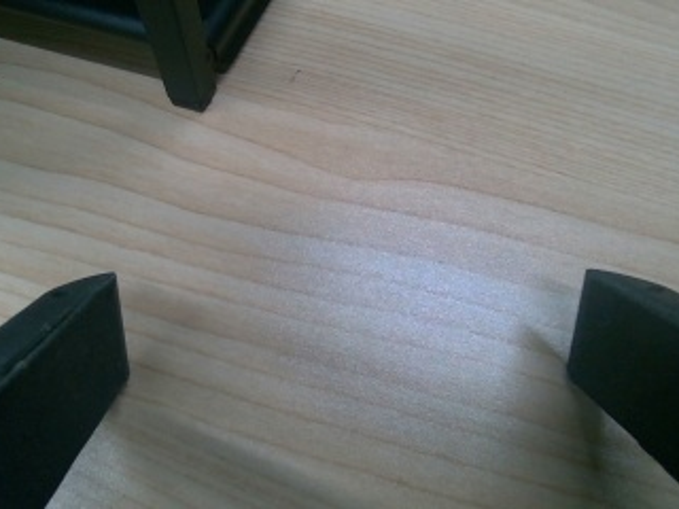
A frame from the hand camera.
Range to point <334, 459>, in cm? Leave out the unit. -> 8.9
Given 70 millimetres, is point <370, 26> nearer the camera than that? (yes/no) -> no
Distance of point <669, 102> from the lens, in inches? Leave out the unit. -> 5.4
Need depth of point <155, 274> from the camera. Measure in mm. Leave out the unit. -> 103
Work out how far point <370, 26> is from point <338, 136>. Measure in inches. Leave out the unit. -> 1.8
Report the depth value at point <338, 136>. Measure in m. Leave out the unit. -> 0.124
